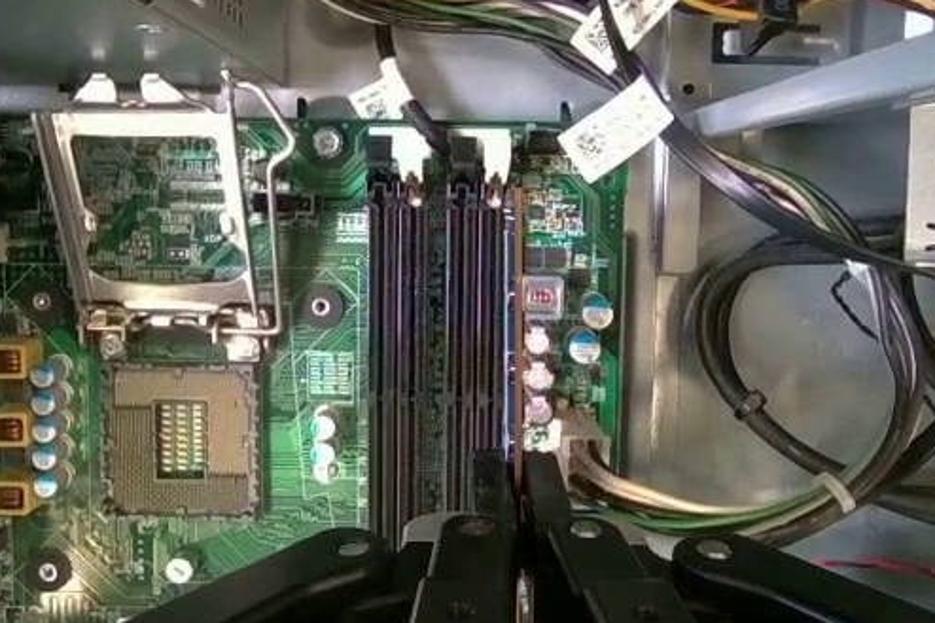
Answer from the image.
1. Would a leftward swipe starting at the ram, as seen by the camera, head toward the processor socket?
yes
2. Which one, the processor socket or the ram, is not the leftmost of the two?
the ram
